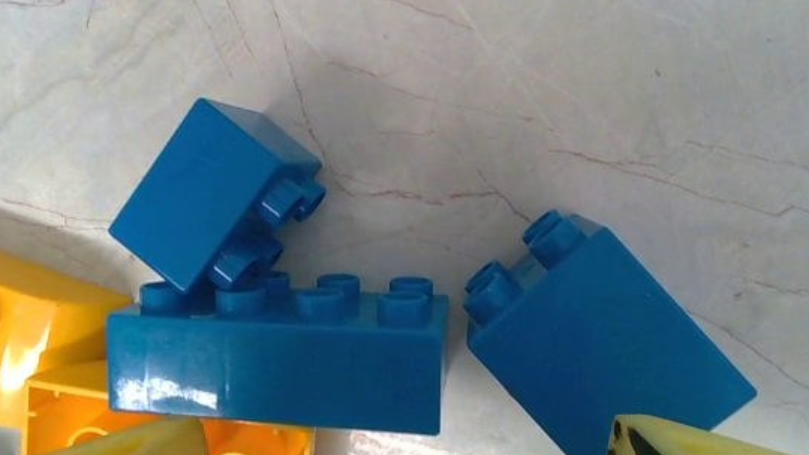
To push the long blue brick located at (277, 365) off the nearer of the photo's left and right edges, which side of it do I poke, left or right? Answer in JSON. -> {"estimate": "right"}
If a level laser beam moves upward across the image from its bottom, which of the long blue brick located at (277, 365) or the smaller blue brick located at (211, 201) does it cross first? Answer in JSON. -> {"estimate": "the long blue brick"}
